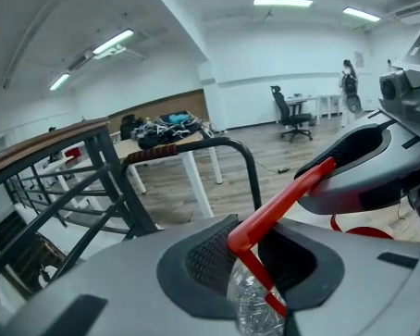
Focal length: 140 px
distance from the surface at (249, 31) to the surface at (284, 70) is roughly 1.53m
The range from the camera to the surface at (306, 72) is 2.91m.
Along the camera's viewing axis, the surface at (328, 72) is 2.69m out.
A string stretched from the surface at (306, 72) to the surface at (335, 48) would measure 1.41m.
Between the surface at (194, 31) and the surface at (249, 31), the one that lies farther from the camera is the surface at (249, 31).
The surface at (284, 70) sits 3.04m from the camera.
